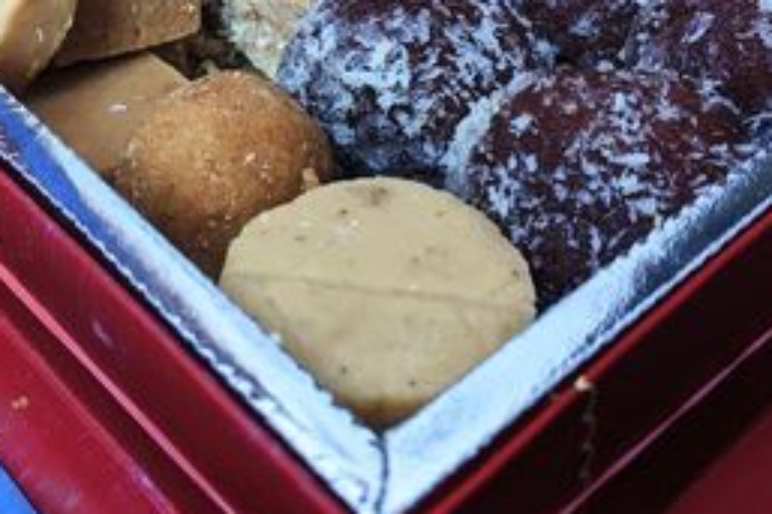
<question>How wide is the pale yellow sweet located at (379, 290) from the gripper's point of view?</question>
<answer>About 4.3cm.</answer>
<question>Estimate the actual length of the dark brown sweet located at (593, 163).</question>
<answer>About 4.2cm.</answer>
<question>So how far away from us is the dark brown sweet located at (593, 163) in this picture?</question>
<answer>About 28.7cm.</answer>
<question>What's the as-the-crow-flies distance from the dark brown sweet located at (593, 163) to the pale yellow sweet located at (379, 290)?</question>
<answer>About 4.5cm.</answer>
